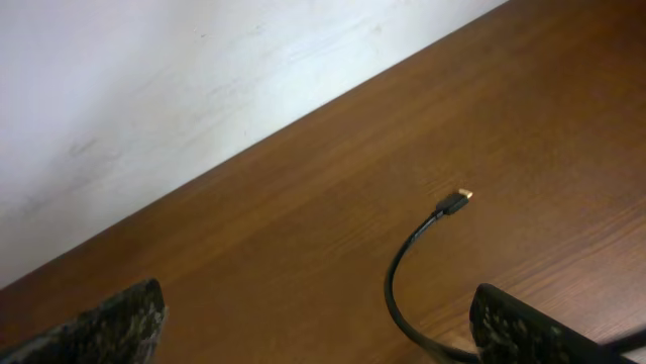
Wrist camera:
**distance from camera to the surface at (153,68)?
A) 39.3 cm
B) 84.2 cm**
A

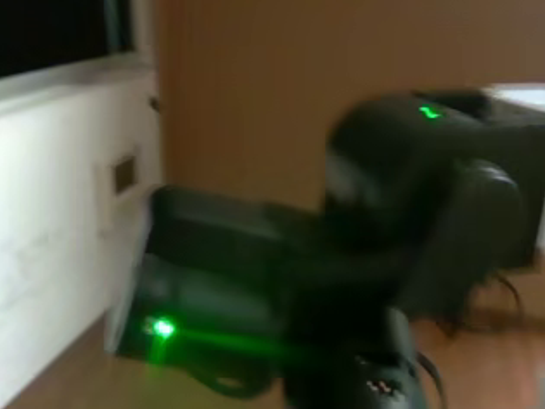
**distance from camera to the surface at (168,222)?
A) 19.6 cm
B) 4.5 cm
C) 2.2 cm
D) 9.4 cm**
A

